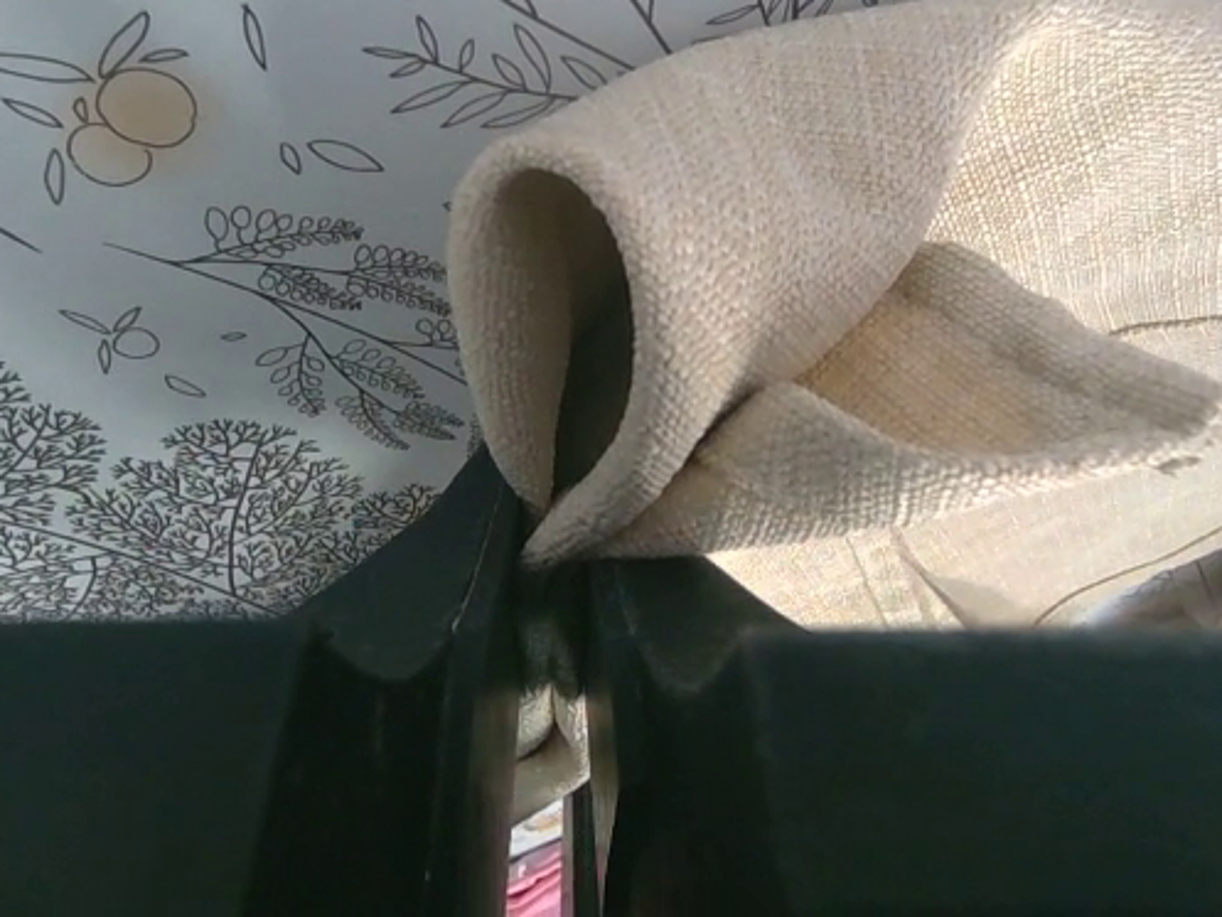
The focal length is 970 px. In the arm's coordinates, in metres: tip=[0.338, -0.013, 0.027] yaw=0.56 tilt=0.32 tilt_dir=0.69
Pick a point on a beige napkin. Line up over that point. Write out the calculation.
Beige napkin: pixel (947, 310)
Going straight down, the gripper lands at: (528, 398)
Offset right in the image ≈ 0.056 m
Offset up in the image ≈ 0.027 m
Image right, in the arm's axes = (cos(yaw), sin(yaw)) = (cos(0.56), sin(0.56)) = (0.847, 0.531)
Image up, in the arm's axes = (-sin(yaw), cos(yaw)) = (-0.531, 0.847)
Move = offset right * image right + offset up * image up = 0.056 * (0.847, 0.531) + 0.027 * (-0.531, 0.847) = (0.033, 0.053) m
Target = tip + move = (0.338, -0.013) + (0.033, 0.053) = (0.371, 0.040) m
Length of the move = sqrt(0.033^2 + 0.053^2) = 0.062 m
Lined up already (within 0.02 m)? 0.062 >= 0.02, so no
